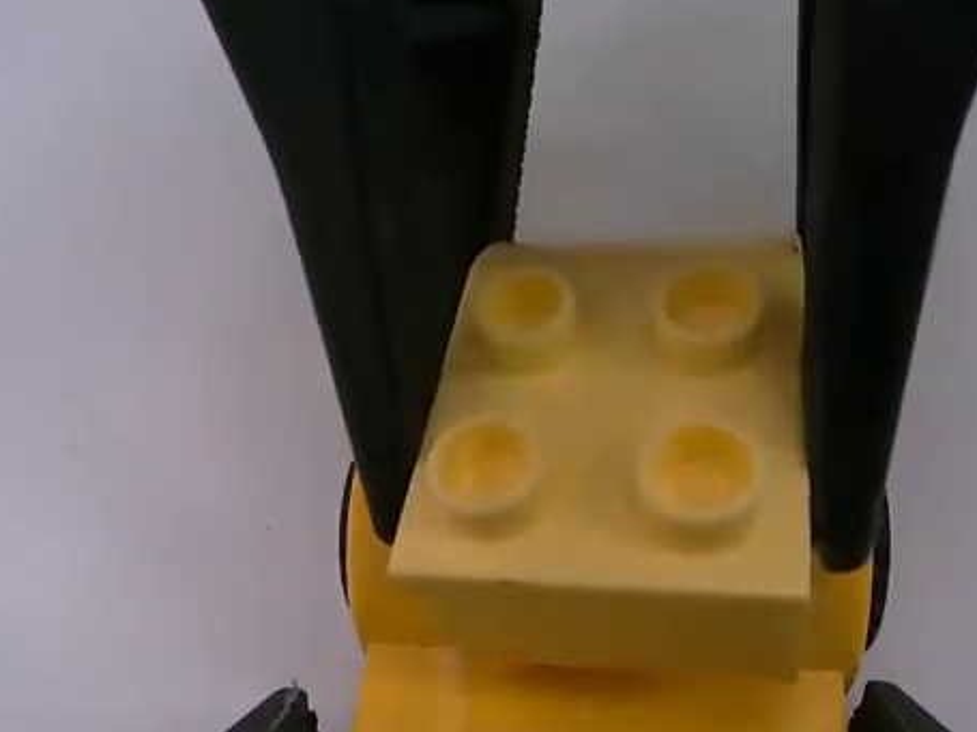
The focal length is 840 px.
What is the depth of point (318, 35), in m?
0.063
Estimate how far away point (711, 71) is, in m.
0.181
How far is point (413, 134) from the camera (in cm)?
8.3
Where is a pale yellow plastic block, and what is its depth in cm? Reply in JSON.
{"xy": [606, 514], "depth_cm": 7.4}
